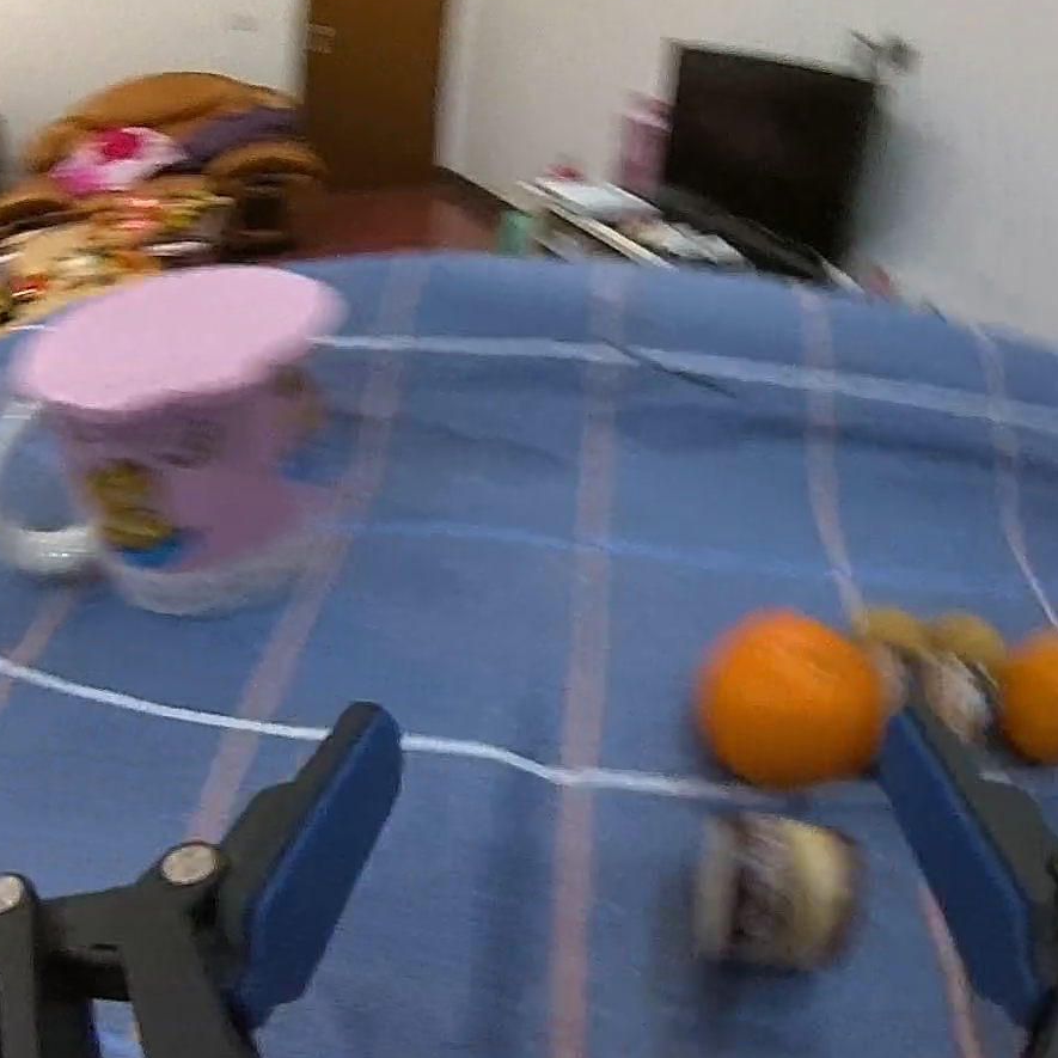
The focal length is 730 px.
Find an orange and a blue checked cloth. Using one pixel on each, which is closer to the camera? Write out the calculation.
Orange: at (789, 697), depth ≈ 16.8 cm
Blue checked cloth: at (576, 471), depth ≈ 27.6 cm
Depths: 16.8 < 27.6
Answer: orange
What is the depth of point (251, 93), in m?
2.772
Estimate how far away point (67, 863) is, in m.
0.119
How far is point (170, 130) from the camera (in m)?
2.542
